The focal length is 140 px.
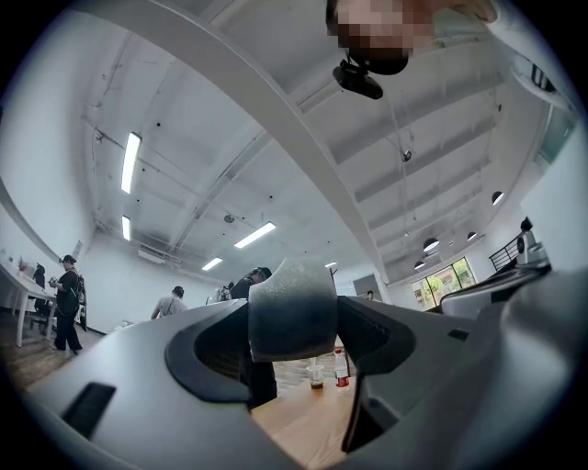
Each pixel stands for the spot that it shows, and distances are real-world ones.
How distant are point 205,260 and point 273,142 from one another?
4985 mm

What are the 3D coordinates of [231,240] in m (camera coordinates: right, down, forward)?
(-1.890, 0.202, 4.163)

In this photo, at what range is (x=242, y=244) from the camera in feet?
9.933

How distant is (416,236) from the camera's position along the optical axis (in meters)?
4.541

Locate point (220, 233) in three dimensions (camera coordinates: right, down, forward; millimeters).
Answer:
(-2104, -1, 3847)

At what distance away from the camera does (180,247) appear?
399.7 centimetres

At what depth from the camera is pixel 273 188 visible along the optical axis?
2848 mm

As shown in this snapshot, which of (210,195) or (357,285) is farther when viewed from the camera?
(357,285)

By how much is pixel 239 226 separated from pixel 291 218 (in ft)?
4.776

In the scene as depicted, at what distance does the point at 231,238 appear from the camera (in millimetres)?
4094

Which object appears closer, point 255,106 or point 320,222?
point 255,106

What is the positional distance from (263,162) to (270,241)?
2.622 m

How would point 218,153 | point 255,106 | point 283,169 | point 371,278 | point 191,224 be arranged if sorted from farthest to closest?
point 371,278 → point 191,224 → point 283,169 → point 218,153 → point 255,106

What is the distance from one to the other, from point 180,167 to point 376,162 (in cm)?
390.2

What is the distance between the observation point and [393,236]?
182.46 inches

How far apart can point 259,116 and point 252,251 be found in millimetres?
4497

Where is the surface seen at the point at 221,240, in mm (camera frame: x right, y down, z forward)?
(-2184, 202, 4111)

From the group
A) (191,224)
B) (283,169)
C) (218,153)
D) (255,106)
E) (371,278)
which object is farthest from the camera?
(371,278)

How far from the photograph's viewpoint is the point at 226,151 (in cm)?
201.4

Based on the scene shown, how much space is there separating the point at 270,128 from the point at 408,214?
193.26 inches

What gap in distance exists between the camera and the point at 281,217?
358.1cm

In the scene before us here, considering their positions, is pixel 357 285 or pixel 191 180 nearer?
pixel 191 180

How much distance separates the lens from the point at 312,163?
38.49 inches
